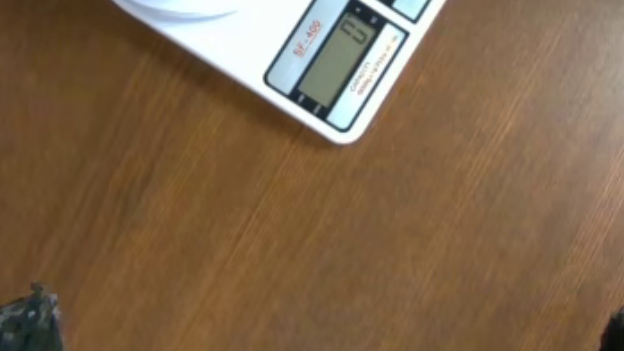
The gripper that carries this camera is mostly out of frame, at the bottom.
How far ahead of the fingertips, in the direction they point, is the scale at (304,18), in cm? 24.6
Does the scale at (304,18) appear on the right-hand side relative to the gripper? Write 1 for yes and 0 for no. 0
